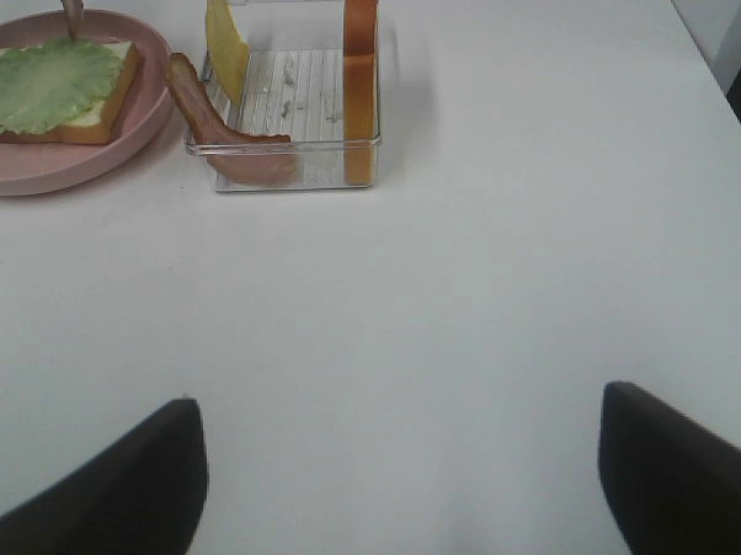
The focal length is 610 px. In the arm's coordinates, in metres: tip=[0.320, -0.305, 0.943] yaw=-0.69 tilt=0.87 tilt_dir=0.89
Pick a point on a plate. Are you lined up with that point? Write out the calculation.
Plate: at (74, 172)
Going straight down, the gripper lands at: (389, 548)
Gap right in the image ≈ -0.223 m
Gap up in the image ≈ 0.247 m
Image right, in the arm's axes = (cos(yaw), sin(yaw)) = (cos(-0.69), sin(-0.69)) = (0.771, -0.637)
Image up, in the arm's axes = (-sin(yaw), cos(yaw)) = (0.637, 0.771)
Move = gap right × image right + gap up × image up = -0.223 × (0.771, -0.637) + 0.247 × (0.637, 0.771) = (-0.015, 0.332) m
Goal = tip + move = (0.320, -0.305) + (-0.015, 0.332) = (0.305, 0.027) m
Length of the move = √((-0.015)² + 0.332²) = 0.332 m
Lined up (within 0.02 m)? 0.332 ≥ 0.02, so no
